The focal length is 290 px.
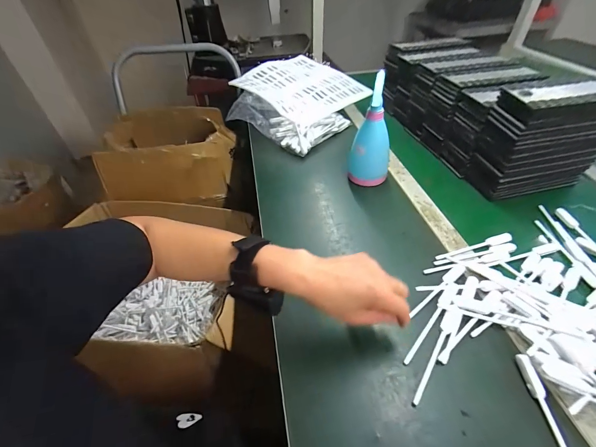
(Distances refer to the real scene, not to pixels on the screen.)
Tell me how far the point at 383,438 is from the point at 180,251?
0.31 meters

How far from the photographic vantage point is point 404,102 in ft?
2.48

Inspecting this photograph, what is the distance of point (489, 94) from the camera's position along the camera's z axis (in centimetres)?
55.5

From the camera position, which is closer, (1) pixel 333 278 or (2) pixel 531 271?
(1) pixel 333 278

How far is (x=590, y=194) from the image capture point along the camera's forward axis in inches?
22.08

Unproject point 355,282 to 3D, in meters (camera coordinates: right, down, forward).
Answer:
(0.061, 0.064, 0.308)

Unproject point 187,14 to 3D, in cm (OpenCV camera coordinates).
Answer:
(-48.7, -92.2, 125.8)

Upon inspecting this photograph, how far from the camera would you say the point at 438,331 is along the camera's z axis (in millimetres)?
374

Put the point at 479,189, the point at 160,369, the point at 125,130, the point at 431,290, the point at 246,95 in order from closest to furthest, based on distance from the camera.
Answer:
1. the point at 431,290
2. the point at 160,369
3. the point at 479,189
4. the point at 246,95
5. the point at 125,130

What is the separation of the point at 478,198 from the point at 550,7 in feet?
6.57

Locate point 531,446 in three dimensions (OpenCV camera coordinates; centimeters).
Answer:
(23.6, 22.6, 29.0)

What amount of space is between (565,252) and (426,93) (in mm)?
419

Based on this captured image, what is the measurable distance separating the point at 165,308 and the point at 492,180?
802mm

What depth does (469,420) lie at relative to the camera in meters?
0.31

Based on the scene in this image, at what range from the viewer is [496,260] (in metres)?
0.45

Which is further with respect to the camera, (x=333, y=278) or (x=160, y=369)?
(x=160, y=369)

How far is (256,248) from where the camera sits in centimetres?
32.9

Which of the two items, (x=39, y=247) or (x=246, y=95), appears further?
(x=246, y=95)

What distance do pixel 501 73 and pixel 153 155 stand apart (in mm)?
886

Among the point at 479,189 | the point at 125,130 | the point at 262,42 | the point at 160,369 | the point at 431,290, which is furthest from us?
the point at 262,42

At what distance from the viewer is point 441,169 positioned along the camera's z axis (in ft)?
2.12

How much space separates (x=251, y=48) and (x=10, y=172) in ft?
3.77

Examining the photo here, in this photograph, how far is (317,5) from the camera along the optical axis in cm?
107.5
